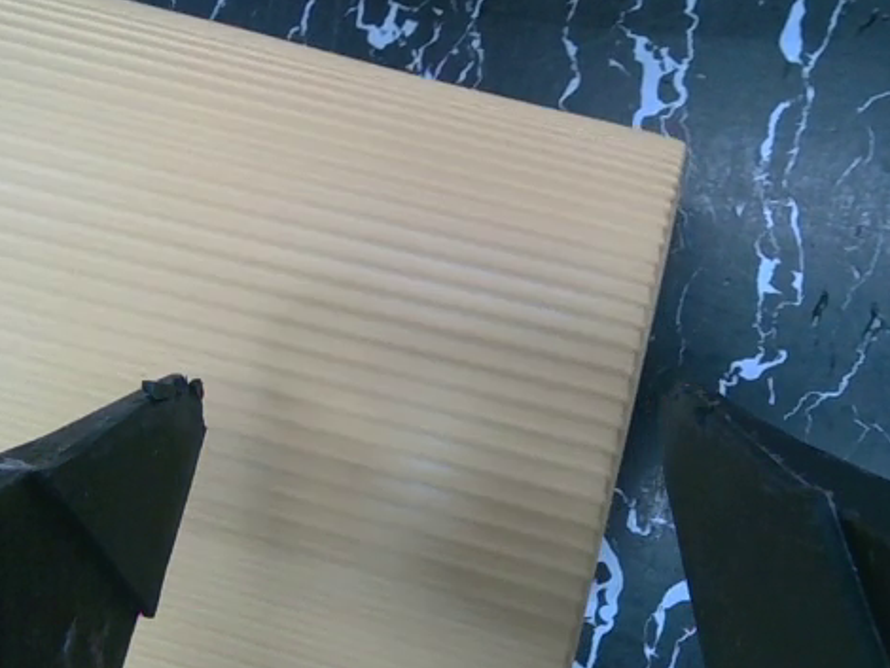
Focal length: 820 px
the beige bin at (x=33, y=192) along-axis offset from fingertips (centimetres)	4.9
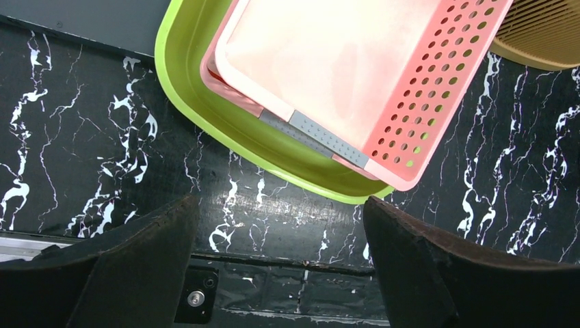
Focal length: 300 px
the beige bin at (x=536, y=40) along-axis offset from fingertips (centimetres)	28.1
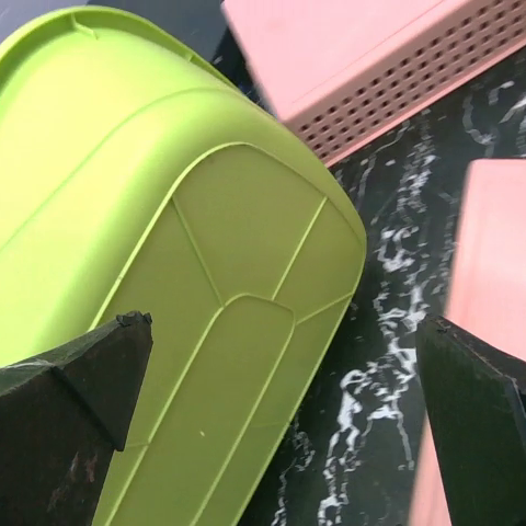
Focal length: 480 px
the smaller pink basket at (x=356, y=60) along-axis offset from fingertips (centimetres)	31.7
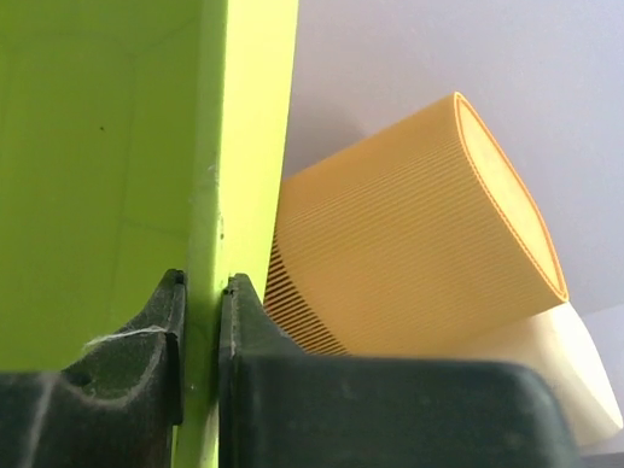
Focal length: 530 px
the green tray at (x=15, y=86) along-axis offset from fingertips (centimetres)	13.6
